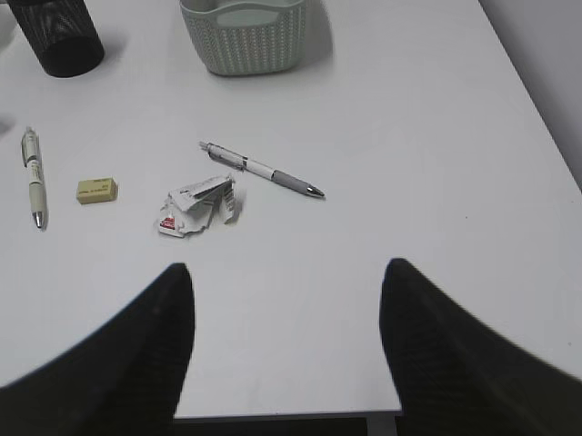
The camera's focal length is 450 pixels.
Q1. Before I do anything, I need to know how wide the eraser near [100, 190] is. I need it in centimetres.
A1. 2.2 centimetres.

